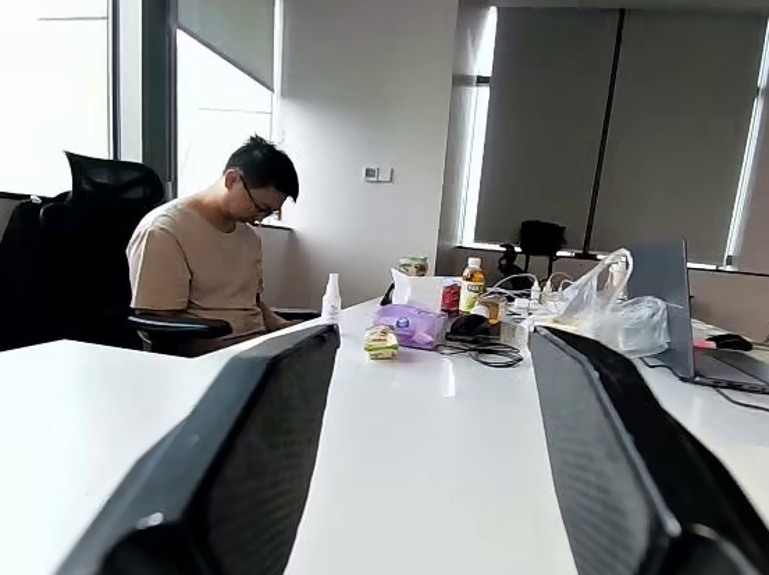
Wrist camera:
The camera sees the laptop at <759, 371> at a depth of eighty centimetres.
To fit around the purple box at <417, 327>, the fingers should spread seven centimetres.
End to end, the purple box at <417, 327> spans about thirteen centimetres.
